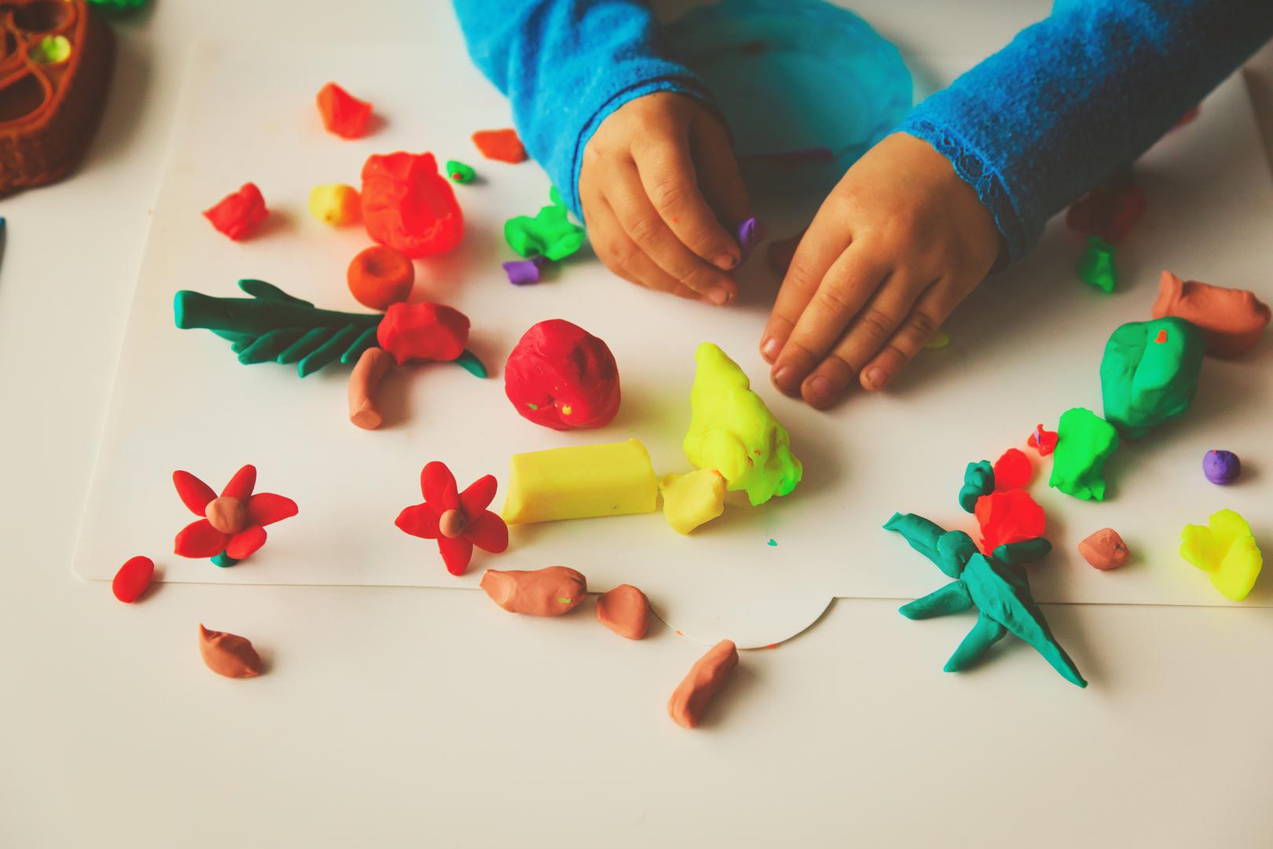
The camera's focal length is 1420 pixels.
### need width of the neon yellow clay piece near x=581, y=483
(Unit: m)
0.027 m

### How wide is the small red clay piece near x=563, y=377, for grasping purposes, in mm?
44 mm

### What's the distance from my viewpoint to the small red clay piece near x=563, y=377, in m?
0.517 m

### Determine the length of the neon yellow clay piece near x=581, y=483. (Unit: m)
0.054 m

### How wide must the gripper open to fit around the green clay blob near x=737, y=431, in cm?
3.5 cm

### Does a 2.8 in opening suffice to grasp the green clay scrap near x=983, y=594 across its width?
Yes

